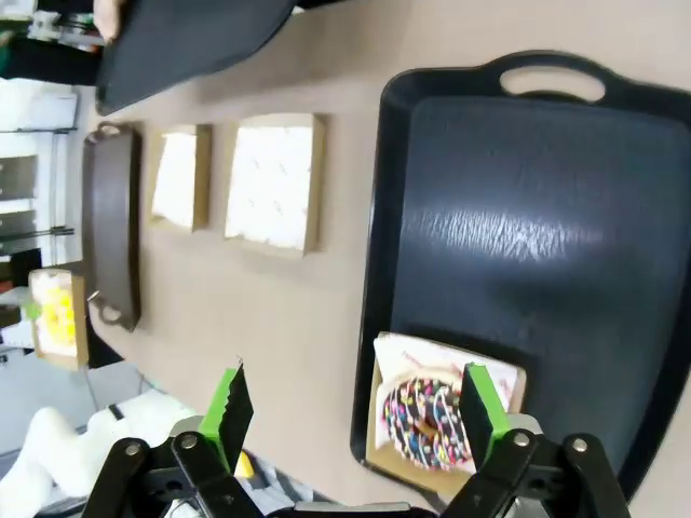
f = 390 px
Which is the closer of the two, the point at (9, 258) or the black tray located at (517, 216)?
black tray located at (517, 216)
